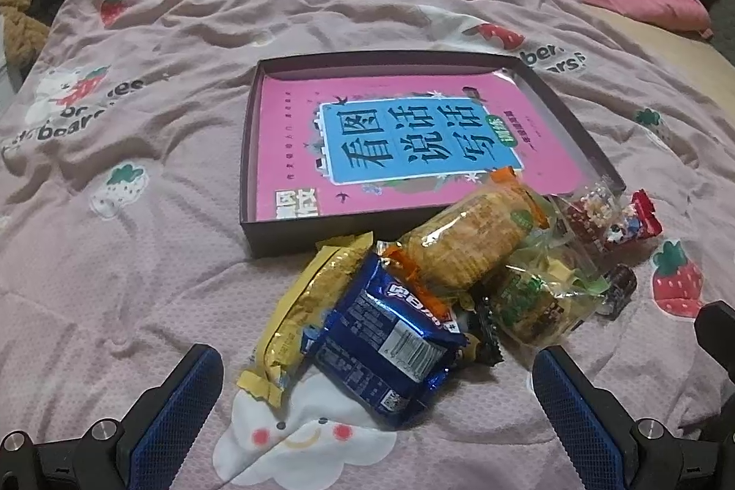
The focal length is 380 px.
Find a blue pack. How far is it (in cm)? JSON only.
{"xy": [380, 344], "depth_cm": 18.3}
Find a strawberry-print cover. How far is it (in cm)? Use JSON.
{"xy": [68, 358], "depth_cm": 18.0}
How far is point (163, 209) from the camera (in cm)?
25.2
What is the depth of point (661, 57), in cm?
48.0
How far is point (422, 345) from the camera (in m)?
0.174
